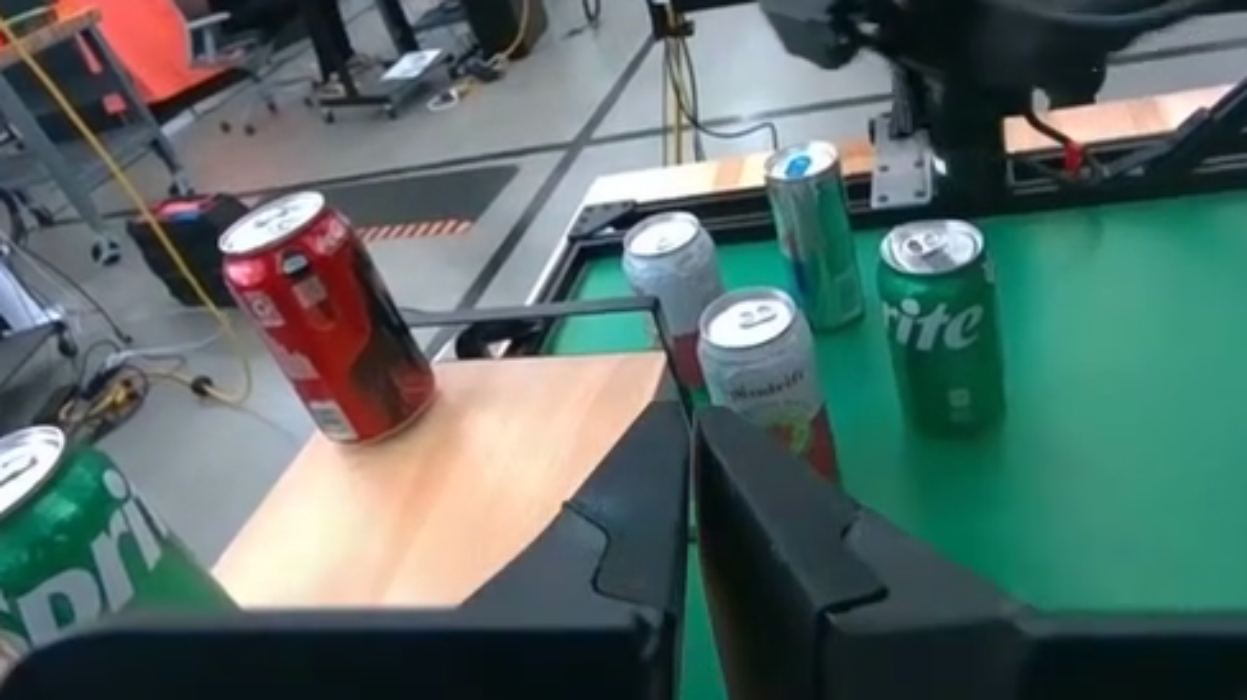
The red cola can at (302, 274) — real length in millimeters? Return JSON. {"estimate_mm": 128}
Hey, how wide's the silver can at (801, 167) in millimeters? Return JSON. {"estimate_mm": 50}
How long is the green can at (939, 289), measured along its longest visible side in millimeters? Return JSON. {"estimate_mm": 134}
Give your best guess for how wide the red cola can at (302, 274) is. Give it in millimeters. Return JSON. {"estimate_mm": 61}
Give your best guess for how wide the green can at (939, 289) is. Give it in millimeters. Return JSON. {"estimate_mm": 58}
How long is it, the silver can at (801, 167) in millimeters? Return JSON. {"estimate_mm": 139}
